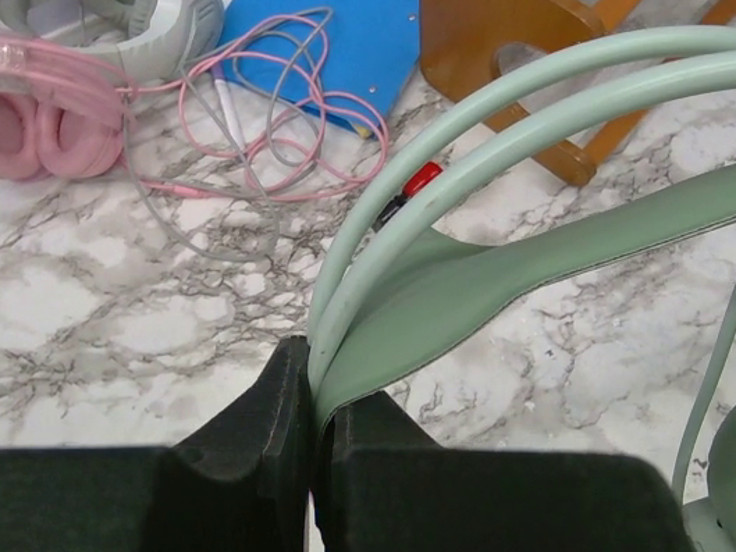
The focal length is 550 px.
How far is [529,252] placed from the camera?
0.107 metres

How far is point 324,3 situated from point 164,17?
0.165 m

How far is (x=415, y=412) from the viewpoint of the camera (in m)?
0.456

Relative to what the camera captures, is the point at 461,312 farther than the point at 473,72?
No

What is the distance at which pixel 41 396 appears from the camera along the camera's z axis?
491 millimetres

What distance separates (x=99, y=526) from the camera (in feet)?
0.098

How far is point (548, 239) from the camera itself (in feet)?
0.354

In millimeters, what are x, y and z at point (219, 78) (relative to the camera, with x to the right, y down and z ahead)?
(-153, -202, 554)

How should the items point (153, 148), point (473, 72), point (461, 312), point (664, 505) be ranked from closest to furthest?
point (664, 505), point (461, 312), point (473, 72), point (153, 148)

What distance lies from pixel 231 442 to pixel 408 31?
1.746ft

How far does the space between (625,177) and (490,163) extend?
18.14 inches

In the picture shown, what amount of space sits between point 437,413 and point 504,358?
7.3 centimetres

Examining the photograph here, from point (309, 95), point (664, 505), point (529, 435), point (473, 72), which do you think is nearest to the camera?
point (664, 505)

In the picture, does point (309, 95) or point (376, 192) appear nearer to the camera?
point (376, 192)

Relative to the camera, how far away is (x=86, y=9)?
22.77 inches

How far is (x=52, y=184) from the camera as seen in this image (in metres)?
0.554

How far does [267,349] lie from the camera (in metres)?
0.483

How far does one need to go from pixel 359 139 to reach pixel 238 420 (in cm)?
47.0

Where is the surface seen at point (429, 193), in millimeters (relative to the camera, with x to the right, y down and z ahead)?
(11, -14, 95)

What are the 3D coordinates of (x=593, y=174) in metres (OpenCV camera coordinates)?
(0.193, -0.087, 0.471)

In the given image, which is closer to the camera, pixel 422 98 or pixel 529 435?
pixel 529 435

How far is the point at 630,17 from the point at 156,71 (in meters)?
0.458

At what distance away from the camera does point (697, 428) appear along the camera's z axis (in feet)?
1.414
